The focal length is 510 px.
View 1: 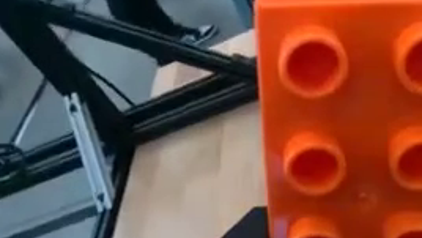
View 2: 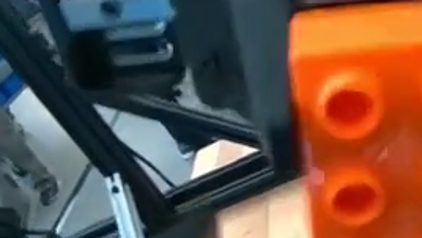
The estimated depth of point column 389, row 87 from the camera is 2.8 in.
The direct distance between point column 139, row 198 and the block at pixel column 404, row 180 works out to 24.3 in.
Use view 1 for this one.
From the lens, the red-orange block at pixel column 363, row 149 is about 3.0 in away.
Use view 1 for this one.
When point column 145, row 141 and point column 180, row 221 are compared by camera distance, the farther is point column 145, row 141.
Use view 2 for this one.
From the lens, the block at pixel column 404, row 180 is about 3.0 in away.
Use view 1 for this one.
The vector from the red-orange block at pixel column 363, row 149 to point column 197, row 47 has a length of 22.4 in.
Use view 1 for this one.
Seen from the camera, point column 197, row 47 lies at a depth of 25.1 in.
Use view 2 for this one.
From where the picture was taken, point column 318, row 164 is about 3.1 in away.
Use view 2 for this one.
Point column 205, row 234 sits 3.6 in from the camera.
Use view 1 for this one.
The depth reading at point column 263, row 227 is 3.6 in.
